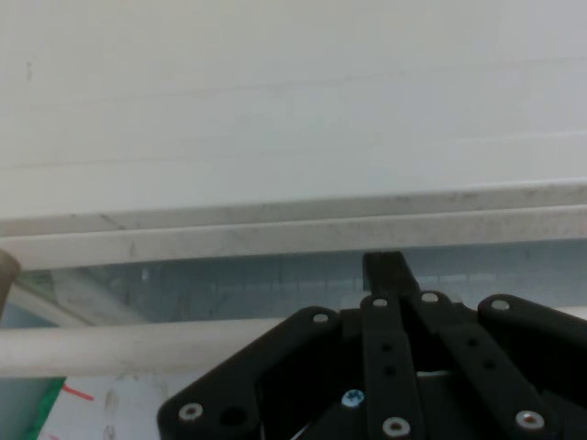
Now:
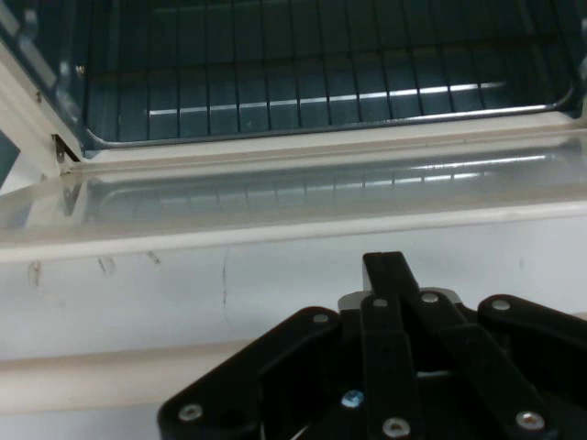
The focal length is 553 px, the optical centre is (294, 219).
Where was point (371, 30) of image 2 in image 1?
hidden
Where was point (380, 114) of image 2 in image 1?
hidden
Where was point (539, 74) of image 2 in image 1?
out of view
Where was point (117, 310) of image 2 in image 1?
out of view
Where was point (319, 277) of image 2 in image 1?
out of view
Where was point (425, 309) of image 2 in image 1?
on the gripper
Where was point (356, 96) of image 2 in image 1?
hidden
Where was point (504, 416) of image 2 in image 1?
on the gripper
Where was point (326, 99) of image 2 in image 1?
hidden
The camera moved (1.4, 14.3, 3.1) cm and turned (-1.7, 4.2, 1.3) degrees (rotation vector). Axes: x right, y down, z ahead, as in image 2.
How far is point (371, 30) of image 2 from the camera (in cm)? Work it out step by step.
Match in image 1: hidden, so can't triangulate
Estimated depth ≈ 47.9 cm
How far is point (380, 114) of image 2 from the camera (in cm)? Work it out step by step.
Match in image 1: hidden, so can't triangulate
Estimated depth ≈ 45.6 cm
